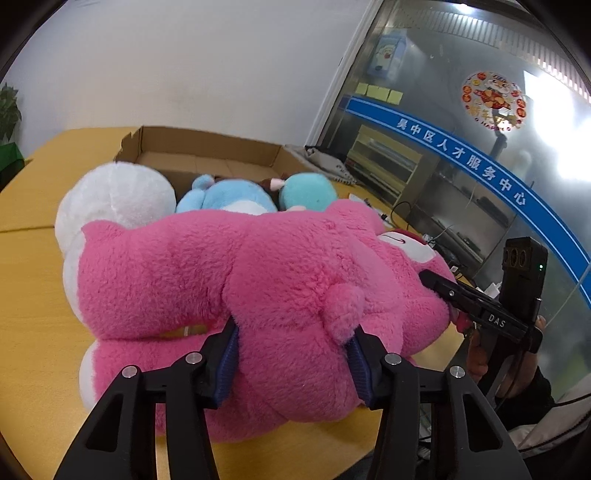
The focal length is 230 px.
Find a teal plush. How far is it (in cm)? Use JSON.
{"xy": [307, 192], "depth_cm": 34.3}
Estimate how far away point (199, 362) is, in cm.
7.1
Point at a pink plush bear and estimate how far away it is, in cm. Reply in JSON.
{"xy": [236, 281], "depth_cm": 10.2}
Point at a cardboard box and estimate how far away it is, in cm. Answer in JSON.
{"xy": [207, 155], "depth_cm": 60.1}
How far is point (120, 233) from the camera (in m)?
0.116
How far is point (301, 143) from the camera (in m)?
1.218
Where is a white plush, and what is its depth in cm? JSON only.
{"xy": [118, 199], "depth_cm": 17.4}
